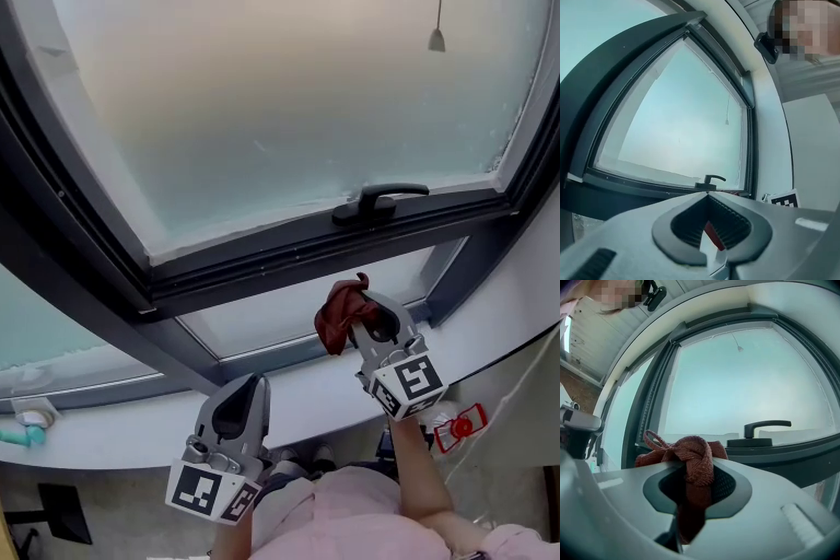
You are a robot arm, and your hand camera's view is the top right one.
how far is it point [612, 158] to the handle located at [708, 179]
Use centimeters. Answer: 35.0
Tell me the distance from the camera to the handle located at [708, 179]. Use centimeters. Answer: 40.2
How much further from the camera does point [637, 152] appear to be than point [612, 158] in centimeters? Answer: 5.0
For this image, is point [760, 128] less than 200 cm away from the camera? Answer: yes
